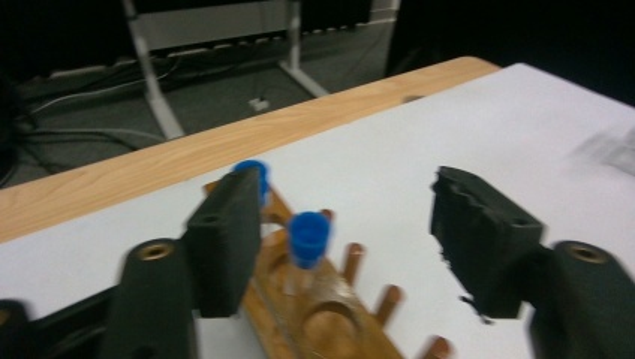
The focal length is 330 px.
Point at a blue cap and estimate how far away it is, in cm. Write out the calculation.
Position in the image: (309, 226)
Endpoints: (309, 213), (309, 268)
Span in pixels = 268 - 213 = 55 px
True span: about 2.1 cm
Depth = focal length * true span / span in pixels = 330 * 2.1 / 55 = 12.6 cm
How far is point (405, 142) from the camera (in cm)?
38.0
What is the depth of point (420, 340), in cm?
21.4
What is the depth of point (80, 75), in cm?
170.2
